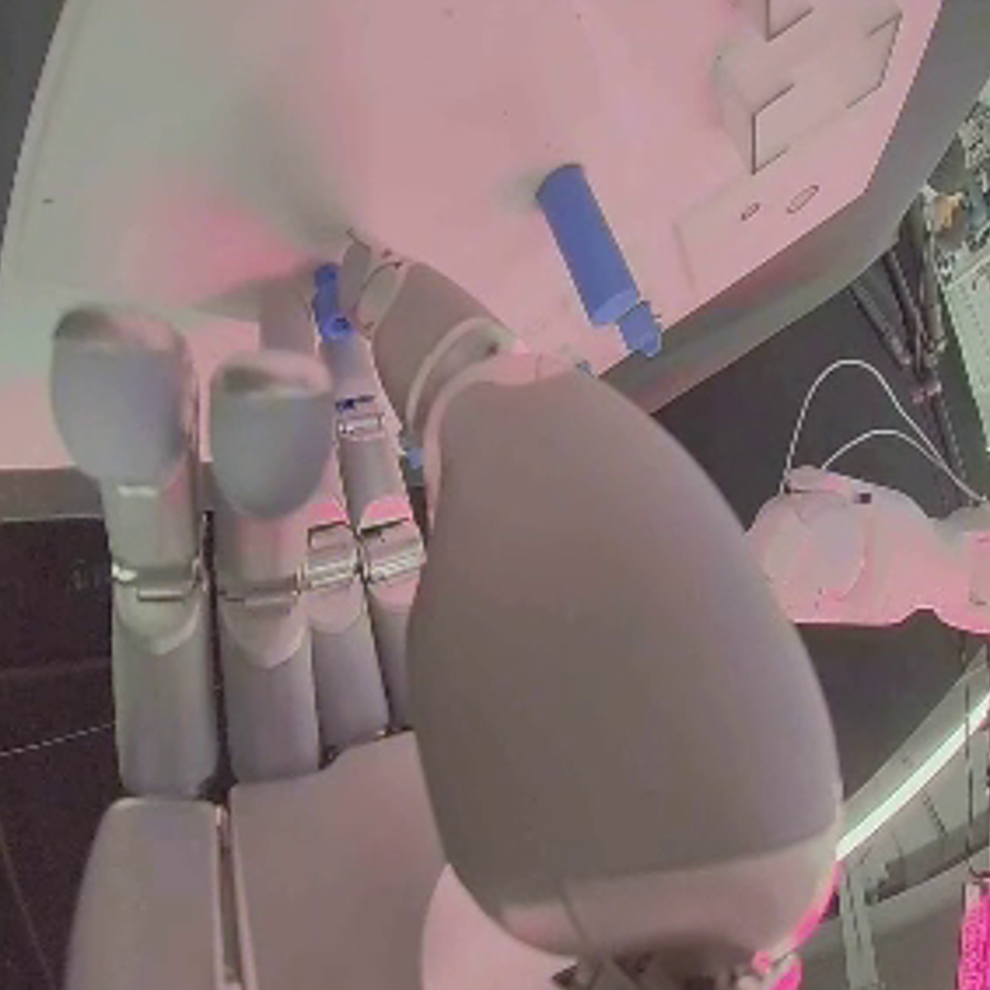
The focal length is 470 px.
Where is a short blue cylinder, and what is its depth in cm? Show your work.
Location: (578, 229)
Edge pixels: (556, 170), (618, 315)
Size in pixels = √((618 − 556)² + (315 − 170)²) = 158 px
True size ≈ 4.1 cm
Depth = focal length × true size ÷ size in pixels = 470 × 4.1 ÷ 158 = 12.2 cm
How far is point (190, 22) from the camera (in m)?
0.065
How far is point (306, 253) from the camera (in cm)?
13.2
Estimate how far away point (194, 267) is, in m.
0.114
